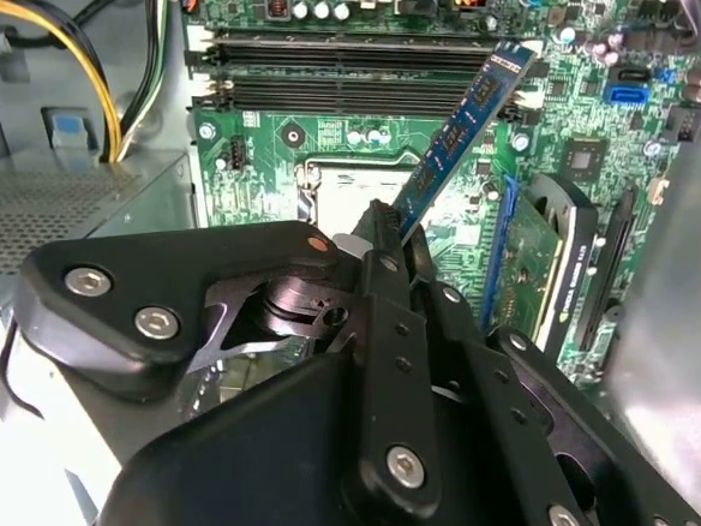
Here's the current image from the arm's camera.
Point [184, 311] lies at roughly 78 millimeters from the camera.
Seen from the camera, point [235, 69] lies at a depth of 225 millimeters.
The straight-line distance between point [499, 5] and point [538, 245] is 108 millimeters.
